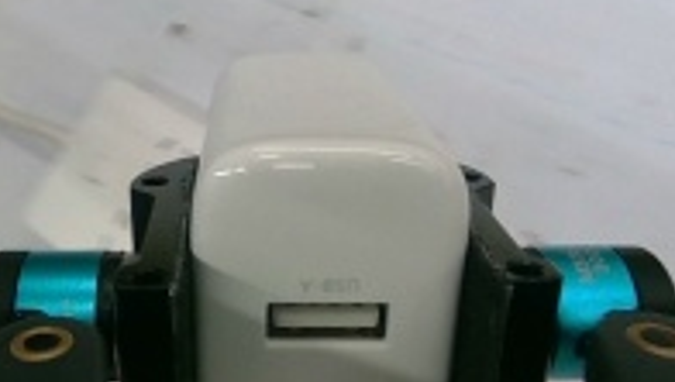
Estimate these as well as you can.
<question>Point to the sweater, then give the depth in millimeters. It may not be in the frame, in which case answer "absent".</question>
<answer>absent</answer>
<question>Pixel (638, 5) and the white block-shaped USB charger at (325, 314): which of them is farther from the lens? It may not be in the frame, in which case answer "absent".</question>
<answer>pixel (638, 5)</answer>
